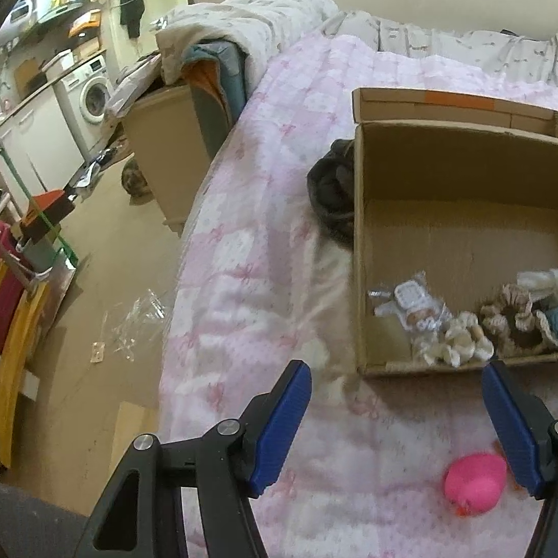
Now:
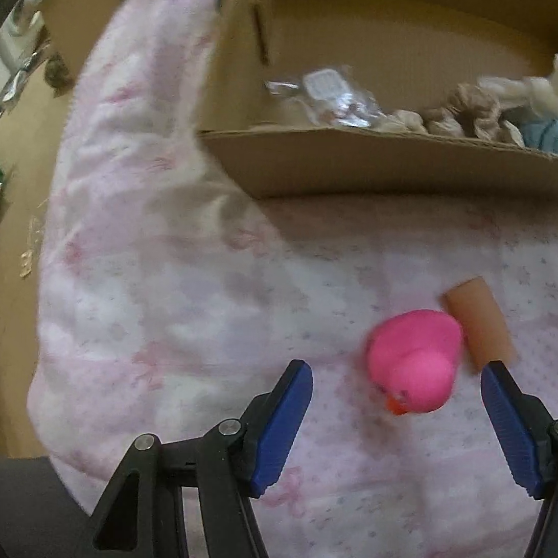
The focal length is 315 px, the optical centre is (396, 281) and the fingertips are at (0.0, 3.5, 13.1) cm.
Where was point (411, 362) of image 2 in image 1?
[473, 484]
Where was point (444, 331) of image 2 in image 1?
[495, 465]
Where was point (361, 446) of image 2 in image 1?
[436, 538]
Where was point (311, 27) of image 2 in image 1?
[393, 236]
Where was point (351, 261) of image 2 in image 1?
[433, 422]
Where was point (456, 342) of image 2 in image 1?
[502, 471]
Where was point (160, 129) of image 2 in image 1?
[280, 310]
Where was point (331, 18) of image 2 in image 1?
[406, 226]
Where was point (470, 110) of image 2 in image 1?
[511, 305]
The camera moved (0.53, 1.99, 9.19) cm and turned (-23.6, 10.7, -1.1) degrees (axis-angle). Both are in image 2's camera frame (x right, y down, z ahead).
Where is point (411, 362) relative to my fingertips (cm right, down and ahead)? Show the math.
In image 1: (473, 484)
Lens distortion: too large to triangulate
Estimated depth ~ 12.4 cm
Right of the camera = (x - centre x) * depth / focal length = (411 - 396) * 12.4 / 315 = 0.6 cm
Down from the camera = (y - centre y) * depth / focal length = (362 - 281) * 12.4 / 315 = 3.2 cm
Offset = (right, down, depth) - fingertips = (0.6, 3.2, 12.4) - (0.0, 3.5, 13.1) = (0.6, -0.3, -0.7) cm
Would the fingertips close on that exact spot? yes
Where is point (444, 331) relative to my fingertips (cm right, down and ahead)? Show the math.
In image 1: (495, 465)
Lens distortion: too large to triangulate
Estimated depth ~ 13.8 cm
Right of the camera = (x - centre x) * depth / focal length = (444 - 396) * 13.8 / 315 = 2.1 cm
Down from the camera = (y - centre y) * depth / focal length = (331 - 281) * 13.8 / 315 = 2.2 cm
Offset = (right, down, depth) - fingertips = (2.1, 2.2, 13.8) - (0.0, 3.5, 13.1) = (2.1, -1.3, 0.7) cm
Would the fingertips close on that exact spot? maybe
